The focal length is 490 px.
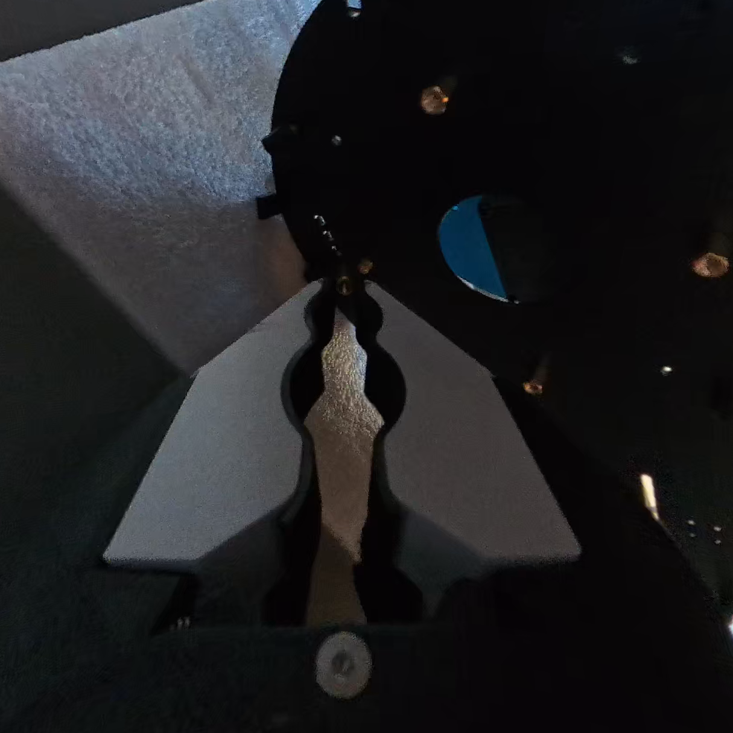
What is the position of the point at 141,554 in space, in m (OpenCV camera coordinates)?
(-0.030, 0.025, 0.066)

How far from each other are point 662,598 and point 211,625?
5.5 cm

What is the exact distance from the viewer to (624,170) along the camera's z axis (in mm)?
104

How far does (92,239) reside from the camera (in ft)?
0.346

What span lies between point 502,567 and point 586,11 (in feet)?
0.317

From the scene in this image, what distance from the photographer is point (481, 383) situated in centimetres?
9.6

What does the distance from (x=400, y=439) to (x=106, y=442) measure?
0.205ft

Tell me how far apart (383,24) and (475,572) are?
11.0 cm

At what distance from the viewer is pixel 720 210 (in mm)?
101

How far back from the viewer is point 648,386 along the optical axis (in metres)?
0.146

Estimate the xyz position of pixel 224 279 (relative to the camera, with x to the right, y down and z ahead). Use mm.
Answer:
(-42, -26, 141)

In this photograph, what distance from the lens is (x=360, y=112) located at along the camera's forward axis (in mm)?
122

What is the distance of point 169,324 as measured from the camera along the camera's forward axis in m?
0.120

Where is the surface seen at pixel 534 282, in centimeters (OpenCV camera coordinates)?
(4.7, -2.4, 13.8)

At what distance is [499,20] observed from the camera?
0.093 m

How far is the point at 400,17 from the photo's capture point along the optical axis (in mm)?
100
